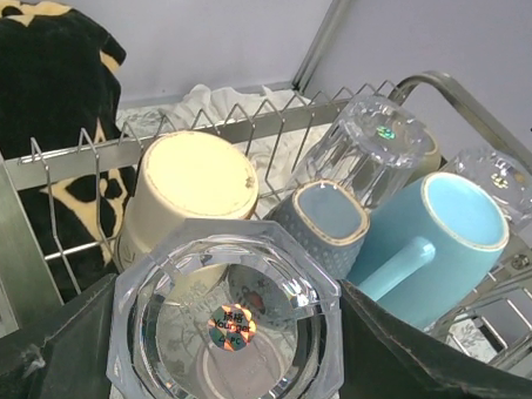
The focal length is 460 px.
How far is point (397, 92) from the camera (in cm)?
44.1
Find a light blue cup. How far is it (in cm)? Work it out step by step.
Location: (436, 237)
Edge pixels: (380, 205), (475, 285)
Size in pixels = √((475 - 380)² + (285 - 205)²) = 124 px
Real size ≈ 7.1 cm
Distance from the camera = focal length · real size / size in pixels = 460 · 7.1 / 124 = 26.3 cm
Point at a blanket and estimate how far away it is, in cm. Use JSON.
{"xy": [11, 72], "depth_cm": 48.2}
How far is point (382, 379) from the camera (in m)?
0.090
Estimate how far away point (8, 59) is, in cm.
48.8
